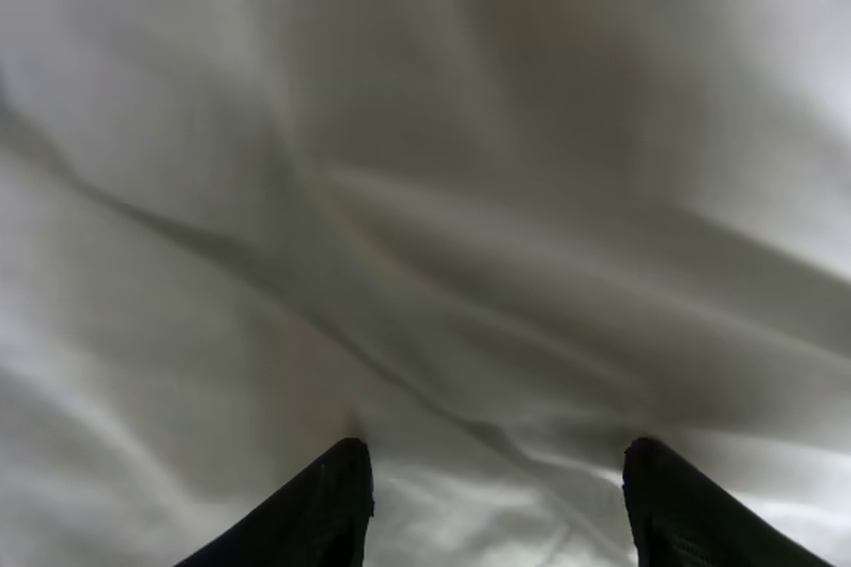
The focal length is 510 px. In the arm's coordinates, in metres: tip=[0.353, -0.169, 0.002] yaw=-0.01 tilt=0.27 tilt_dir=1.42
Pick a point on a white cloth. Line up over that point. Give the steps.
White cloth: pixel (519, 230)
Spot straight below the gripper: (494, 437)
Gap right in the image ≈ 0.005 m
Gap up in the image ≈ 0.043 m
Image right, in the arm's axes = (cos(yaw), sin(yaw)) = (cos(-0.01), sin(-0.01)) = (1.000, -0.010)
Image up, in the arm's axes = (-sin(yaw), cos(yaw)) = (0.010, 1.000)
Move = gap right × image right + gap up × image up = 0.005 × (1.000, -0.010) + 0.043 × (0.010, 1.000) = (0.005, 0.043) m
Target = tip + move = (0.353, -0.169) + (0.005, 0.043) = (0.358, -0.126) m
Length of the move = √(0.005² + 0.043²) = 0.043 m
Lined up to begin with (within 0.02 m)? 0.043 ≥ 0.02, so no
